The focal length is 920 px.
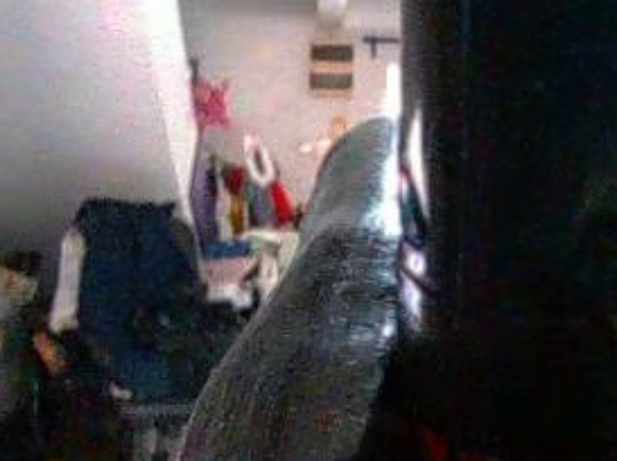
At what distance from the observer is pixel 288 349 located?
63 mm

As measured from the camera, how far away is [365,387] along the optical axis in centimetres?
6.0

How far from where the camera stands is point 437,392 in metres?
0.060

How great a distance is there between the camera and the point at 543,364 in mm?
57

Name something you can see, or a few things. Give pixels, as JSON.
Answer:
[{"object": "handle", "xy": [570, 50]}]

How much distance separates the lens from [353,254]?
0.068 meters

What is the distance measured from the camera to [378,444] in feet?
0.191

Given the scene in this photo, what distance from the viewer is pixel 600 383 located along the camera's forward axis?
5.7 cm

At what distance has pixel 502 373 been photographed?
5.8cm
